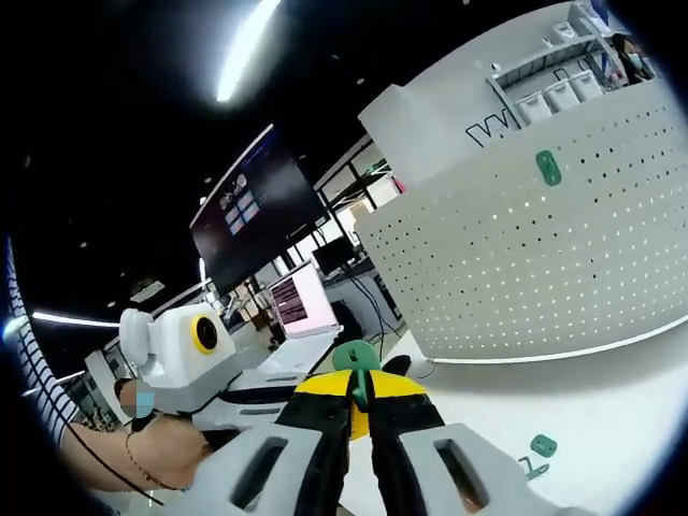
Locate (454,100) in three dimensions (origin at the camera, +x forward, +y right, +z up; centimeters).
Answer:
(197.6, 112.6, 191.8)

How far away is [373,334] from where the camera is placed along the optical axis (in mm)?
2698

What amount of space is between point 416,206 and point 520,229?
16.8cm

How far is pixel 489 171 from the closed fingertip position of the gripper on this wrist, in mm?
268

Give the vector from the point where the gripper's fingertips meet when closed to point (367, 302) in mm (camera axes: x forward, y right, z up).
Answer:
(2419, 94, -377)

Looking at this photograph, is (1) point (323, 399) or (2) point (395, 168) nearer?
(1) point (323, 399)

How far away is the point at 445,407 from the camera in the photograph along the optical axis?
342 mm

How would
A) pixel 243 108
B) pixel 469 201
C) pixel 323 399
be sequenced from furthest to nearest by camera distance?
pixel 243 108 → pixel 469 201 → pixel 323 399

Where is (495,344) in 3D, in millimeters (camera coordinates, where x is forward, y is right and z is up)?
(356, 259, -152)

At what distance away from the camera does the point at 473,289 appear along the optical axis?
345 millimetres

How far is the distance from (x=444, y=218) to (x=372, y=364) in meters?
0.274

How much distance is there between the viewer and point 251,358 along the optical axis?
12.036 feet

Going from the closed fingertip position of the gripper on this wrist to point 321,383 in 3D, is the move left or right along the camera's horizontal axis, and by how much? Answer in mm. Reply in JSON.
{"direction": "left", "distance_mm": 26}

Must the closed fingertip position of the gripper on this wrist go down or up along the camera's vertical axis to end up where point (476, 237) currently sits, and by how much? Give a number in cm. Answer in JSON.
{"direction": "up", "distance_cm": 9.6}

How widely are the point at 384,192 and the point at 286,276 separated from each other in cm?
341.4

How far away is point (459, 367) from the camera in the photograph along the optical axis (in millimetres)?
426

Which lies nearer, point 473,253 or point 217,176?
point 473,253

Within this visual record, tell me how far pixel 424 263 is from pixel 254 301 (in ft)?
14.639

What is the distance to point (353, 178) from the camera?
421.5 cm

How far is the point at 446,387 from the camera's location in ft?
1.286

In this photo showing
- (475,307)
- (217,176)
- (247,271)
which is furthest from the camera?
(217,176)

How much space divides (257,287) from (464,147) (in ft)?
12.964

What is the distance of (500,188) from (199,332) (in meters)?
0.350

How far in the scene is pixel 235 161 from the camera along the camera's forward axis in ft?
2.014

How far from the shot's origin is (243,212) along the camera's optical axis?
2.161ft

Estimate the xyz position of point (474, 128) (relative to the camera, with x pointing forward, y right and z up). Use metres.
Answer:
(2.018, 1.338, 1.558)

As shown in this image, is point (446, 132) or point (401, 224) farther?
point (446, 132)
